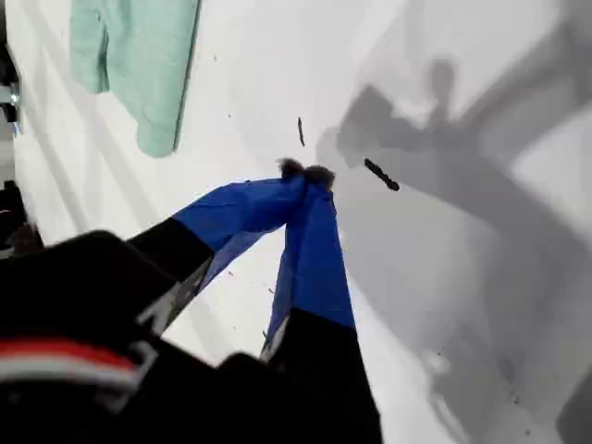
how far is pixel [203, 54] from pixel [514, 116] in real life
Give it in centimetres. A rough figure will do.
16 centimetres
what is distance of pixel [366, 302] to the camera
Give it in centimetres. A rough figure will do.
19 centimetres
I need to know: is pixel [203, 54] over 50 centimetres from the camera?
nope
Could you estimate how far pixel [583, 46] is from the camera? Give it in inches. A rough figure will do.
4 inches
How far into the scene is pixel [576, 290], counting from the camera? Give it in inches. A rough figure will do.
5 inches
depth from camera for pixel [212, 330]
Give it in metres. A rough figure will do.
0.30 metres
